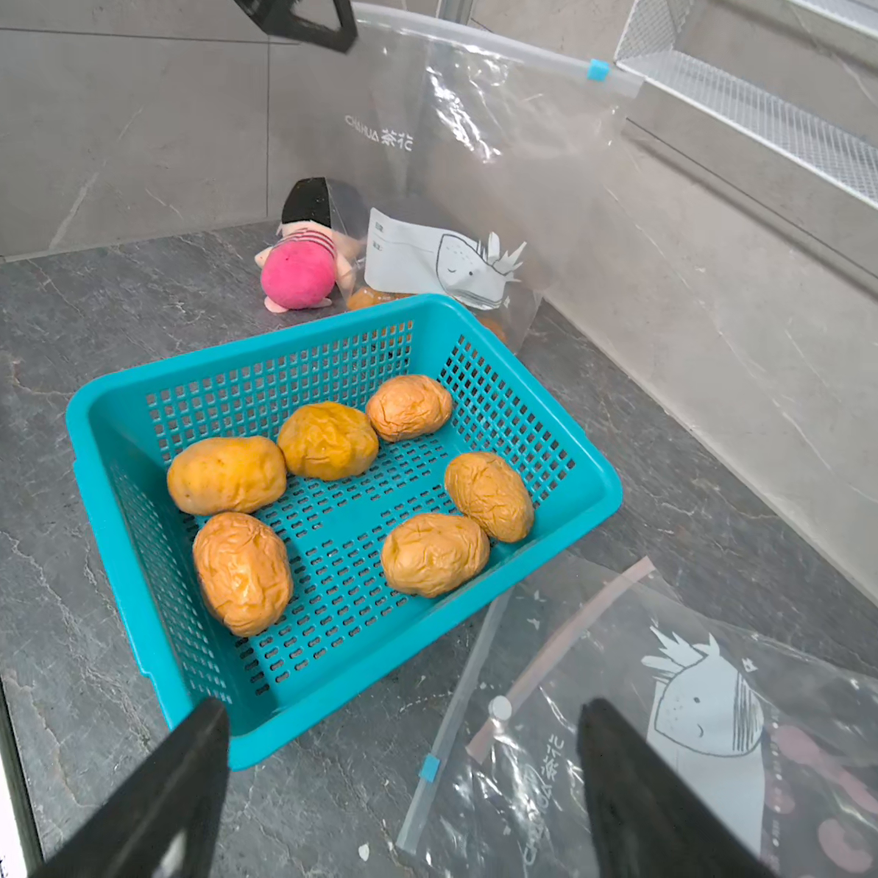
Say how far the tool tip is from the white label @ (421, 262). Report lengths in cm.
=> 42.6
